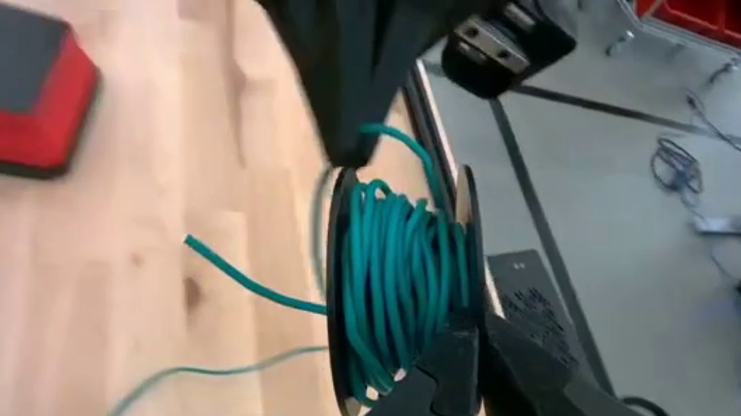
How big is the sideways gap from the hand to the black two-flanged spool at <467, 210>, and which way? 2 mm left
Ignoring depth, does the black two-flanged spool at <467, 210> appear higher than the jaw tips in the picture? yes
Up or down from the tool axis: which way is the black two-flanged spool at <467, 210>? up
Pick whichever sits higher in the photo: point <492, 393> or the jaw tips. the jaw tips
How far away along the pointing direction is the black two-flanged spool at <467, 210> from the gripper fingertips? 23 mm
